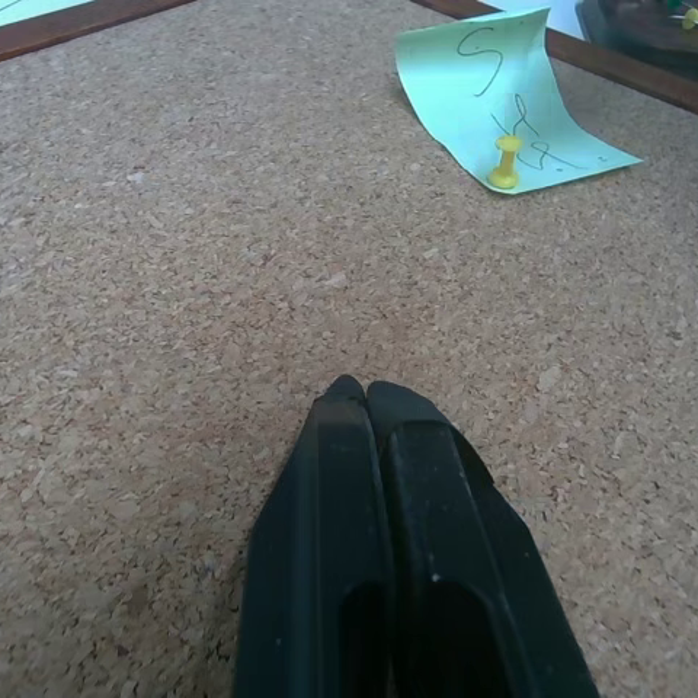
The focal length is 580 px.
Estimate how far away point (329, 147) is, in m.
0.162
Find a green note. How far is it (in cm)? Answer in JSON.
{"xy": [479, 76], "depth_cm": 18.5}
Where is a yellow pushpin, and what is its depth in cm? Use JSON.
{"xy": [503, 178], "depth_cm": 15.3}
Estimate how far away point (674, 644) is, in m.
0.086
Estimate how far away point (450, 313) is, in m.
0.125
